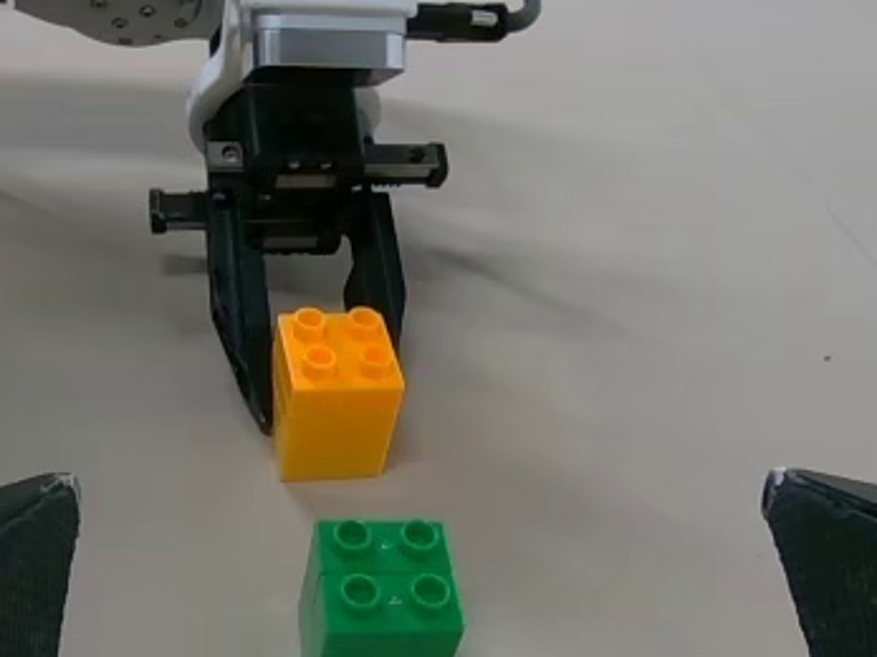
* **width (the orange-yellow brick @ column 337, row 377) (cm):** 3.3
